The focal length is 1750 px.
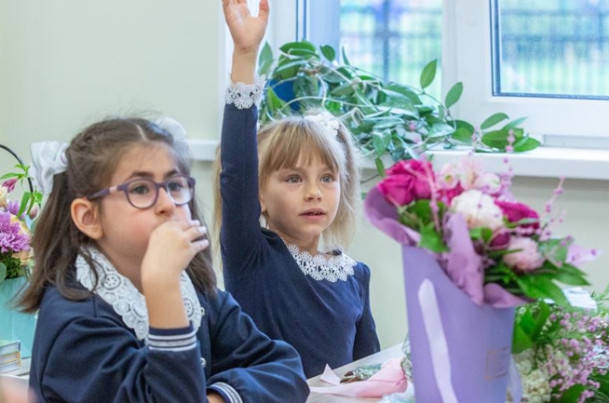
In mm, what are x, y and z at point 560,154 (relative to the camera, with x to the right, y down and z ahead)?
(680, -126, 4662)

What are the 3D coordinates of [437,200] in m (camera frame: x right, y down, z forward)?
(0.17, 0.00, 2.20)

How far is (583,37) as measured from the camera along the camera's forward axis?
16.2ft

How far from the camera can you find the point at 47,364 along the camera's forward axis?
7.83 feet

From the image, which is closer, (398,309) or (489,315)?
(489,315)

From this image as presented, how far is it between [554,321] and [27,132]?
11.2ft

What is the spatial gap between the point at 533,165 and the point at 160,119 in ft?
5.96

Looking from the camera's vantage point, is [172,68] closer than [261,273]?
No

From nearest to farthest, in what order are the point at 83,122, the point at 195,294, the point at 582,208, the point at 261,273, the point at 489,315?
the point at 489,315 → the point at 195,294 → the point at 261,273 → the point at 582,208 → the point at 83,122

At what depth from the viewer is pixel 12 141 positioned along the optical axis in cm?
567

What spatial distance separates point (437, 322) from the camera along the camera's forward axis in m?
2.25

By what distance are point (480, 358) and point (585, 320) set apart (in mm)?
392

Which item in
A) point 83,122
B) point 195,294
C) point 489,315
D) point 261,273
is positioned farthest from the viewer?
point 83,122

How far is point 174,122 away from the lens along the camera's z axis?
9.32 ft

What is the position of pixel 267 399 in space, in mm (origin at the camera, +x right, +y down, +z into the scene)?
(-52, 279, 2464)

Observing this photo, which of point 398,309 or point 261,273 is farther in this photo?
point 398,309

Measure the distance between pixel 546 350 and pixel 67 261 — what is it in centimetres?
71

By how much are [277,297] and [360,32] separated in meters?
1.94

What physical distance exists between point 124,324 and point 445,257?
0.52m

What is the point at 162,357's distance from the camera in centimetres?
227

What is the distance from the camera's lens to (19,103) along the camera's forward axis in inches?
222

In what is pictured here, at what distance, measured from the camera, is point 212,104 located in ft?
16.8

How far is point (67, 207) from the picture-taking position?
105 inches
